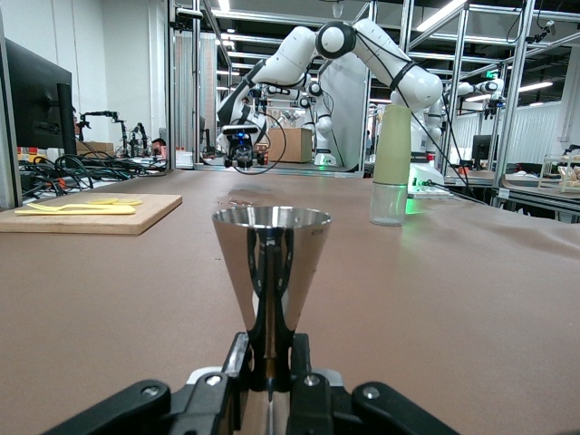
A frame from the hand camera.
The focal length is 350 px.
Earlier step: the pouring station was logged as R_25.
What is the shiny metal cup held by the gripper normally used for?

It is normally used to measure liquids when mixing drinks.

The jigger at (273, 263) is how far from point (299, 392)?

Roughly 0.042 metres in a straight line.

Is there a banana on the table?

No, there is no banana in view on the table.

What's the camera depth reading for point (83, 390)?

Roughly 0.200 metres.

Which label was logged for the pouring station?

R_25

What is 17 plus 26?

43

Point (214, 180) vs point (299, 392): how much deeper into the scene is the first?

About 1.293 metres further away.

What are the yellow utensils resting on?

A wooden board.

